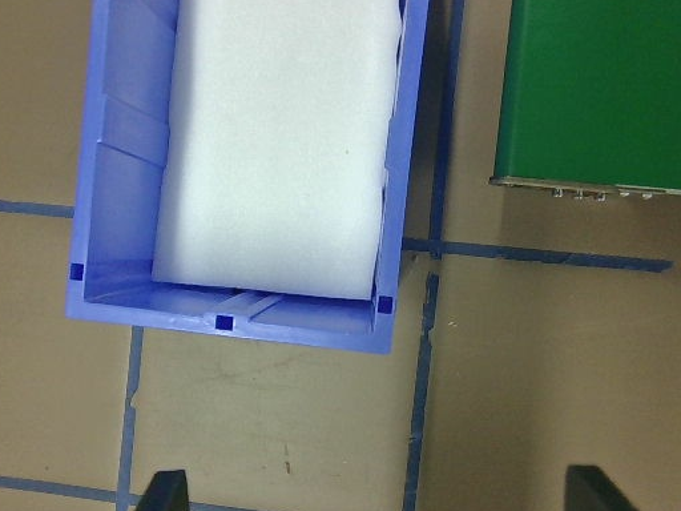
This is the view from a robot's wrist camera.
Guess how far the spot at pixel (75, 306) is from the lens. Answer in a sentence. The depth of the spot at pixel (75, 306) is 0.374 meters.
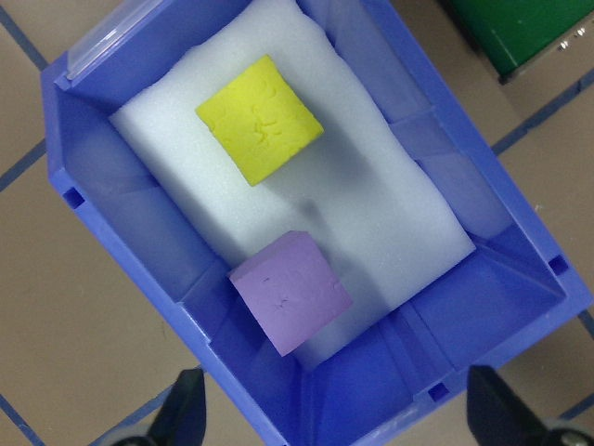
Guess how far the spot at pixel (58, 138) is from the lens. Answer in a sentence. The depth of the spot at pixel (58, 138) is 0.238 meters.
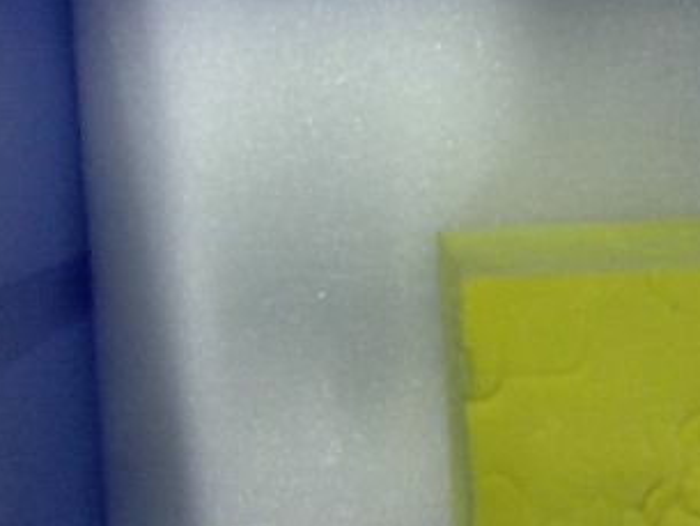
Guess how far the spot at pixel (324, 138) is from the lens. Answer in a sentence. The depth of the spot at pixel (324, 138) is 0.200 meters.
